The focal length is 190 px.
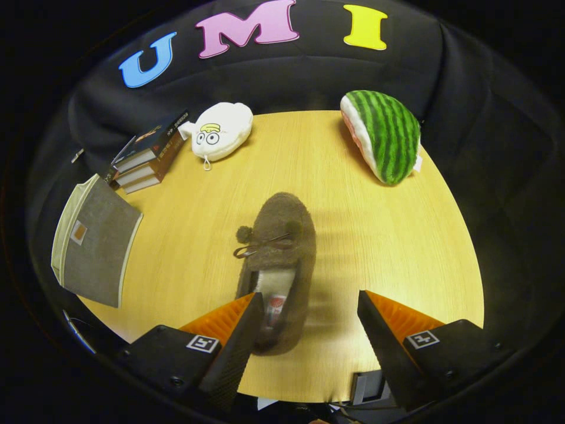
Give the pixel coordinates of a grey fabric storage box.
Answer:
(95,241)

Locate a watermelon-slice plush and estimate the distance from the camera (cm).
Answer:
(384, 135), 26.4 cm

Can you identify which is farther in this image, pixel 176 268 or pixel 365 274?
pixel 176 268

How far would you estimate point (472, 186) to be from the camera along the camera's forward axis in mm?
487

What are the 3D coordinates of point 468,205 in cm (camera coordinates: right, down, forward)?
(75.8, -4.2, 51.8)

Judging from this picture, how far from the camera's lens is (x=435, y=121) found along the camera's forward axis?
0.583 meters

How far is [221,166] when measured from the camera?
0.434m

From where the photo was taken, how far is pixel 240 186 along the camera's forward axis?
14.87 inches

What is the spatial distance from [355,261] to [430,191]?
23.1 cm

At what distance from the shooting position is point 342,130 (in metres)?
0.461

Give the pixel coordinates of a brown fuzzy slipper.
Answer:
(278,253)

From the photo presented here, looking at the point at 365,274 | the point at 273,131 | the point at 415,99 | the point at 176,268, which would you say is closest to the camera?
the point at 365,274

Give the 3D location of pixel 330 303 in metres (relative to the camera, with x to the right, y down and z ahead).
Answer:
(0.058, 0.135, 0.216)

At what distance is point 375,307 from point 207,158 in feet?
1.508

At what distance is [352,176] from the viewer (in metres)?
0.346

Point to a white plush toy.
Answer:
(221, 131)

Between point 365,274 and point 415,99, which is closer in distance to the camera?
point 365,274

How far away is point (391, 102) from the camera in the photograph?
0.883ft

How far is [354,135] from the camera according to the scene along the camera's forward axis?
0.325 meters

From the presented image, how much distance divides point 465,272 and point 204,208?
48.6 centimetres

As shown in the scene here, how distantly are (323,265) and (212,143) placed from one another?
1.221ft

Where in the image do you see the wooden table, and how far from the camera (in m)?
(377,247), 0.250 m
